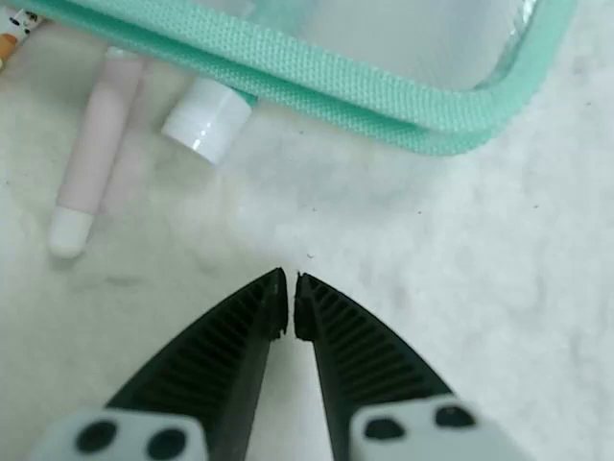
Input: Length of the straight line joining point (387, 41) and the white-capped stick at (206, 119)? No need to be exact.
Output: I get 3 inches.
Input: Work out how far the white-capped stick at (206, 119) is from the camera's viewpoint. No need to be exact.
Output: 6 inches from the camera.
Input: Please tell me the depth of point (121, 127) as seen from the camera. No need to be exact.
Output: Looks like 6 inches.
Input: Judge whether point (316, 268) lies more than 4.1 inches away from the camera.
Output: yes
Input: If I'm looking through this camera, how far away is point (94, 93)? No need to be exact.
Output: 6 inches, roughly.
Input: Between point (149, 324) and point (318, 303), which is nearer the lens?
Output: That would be point (318, 303).
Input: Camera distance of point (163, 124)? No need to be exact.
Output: Depth: 6 inches.
